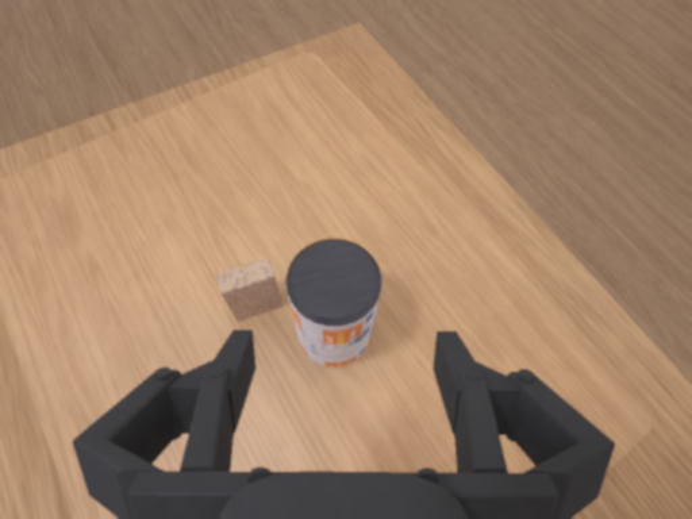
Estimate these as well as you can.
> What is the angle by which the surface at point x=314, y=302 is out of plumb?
90°.
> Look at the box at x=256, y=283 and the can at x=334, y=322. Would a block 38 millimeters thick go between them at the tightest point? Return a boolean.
False
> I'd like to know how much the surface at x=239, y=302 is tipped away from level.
90°.
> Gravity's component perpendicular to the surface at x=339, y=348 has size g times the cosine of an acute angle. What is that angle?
90°.
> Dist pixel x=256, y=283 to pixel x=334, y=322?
96 millimeters.
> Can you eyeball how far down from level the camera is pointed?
63°.
